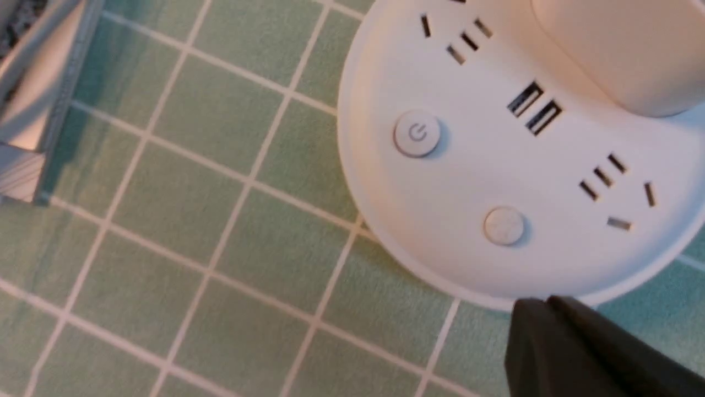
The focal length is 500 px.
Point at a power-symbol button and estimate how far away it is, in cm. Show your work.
Position in the image: (417, 131)
Edge pixels: (394, 133), (440, 133)
Size in pixels = 440 − 394 = 46 px
Real size ≈ 1.5 cm
Depth = focal length × real size ÷ size in pixels = 500 × 1.5 ÷ 46 = 16.3 cm
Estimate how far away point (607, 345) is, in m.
0.096
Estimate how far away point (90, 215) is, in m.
0.205
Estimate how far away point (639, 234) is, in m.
0.163
